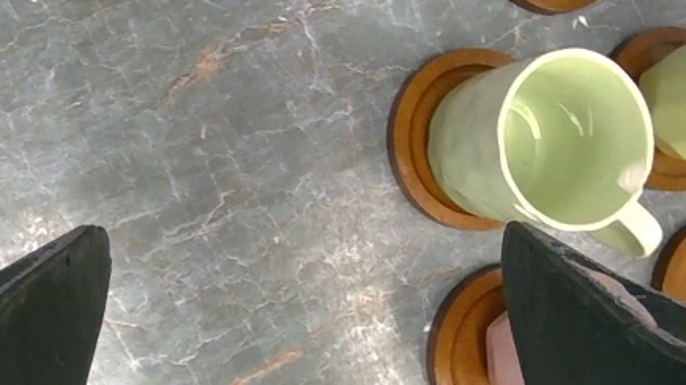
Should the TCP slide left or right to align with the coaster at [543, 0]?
right
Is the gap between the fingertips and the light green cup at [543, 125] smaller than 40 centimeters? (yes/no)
Yes.
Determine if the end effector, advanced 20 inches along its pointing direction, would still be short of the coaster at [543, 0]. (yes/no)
No.
